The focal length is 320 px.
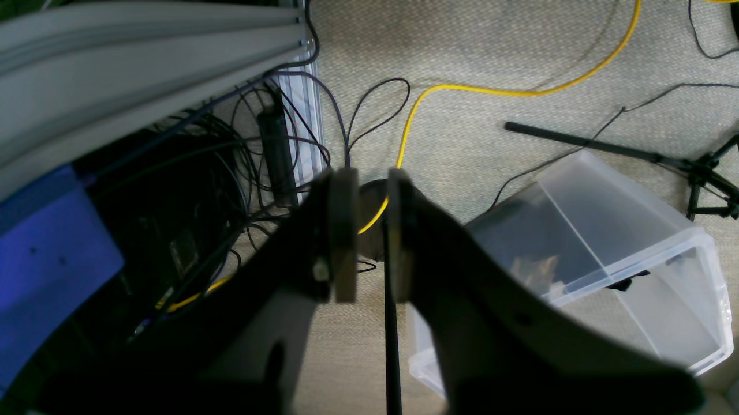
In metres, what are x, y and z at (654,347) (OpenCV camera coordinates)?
(0.597, 0.294, 0.656)

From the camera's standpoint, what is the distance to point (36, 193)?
0.12 meters

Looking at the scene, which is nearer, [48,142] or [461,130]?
[48,142]

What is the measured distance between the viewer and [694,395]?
0.04 metres

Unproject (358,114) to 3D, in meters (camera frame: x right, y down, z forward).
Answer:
(-0.022, -0.178, 0.606)

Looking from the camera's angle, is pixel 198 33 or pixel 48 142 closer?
pixel 48 142

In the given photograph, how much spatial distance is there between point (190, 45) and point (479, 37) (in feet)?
1.55

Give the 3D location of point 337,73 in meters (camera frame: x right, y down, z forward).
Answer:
(-0.059, -0.241, 0.566)

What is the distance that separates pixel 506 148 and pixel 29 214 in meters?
0.67

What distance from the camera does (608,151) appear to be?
620mm

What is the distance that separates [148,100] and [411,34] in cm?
46.0

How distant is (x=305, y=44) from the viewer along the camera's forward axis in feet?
1.56

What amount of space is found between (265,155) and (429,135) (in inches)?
12.80

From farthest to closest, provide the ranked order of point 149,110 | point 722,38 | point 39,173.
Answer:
point 722,38, point 149,110, point 39,173

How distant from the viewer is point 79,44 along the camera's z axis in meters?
0.14

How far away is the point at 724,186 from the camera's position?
616 millimetres

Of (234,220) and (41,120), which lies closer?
(41,120)

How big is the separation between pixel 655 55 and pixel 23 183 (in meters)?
0.78

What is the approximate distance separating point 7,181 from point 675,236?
1.932 ft

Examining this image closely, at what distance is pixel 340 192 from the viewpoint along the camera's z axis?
0.09m

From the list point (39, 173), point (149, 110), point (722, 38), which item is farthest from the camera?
point (722, 38)

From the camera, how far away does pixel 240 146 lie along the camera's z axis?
629 millimetres

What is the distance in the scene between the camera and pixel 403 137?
626mm
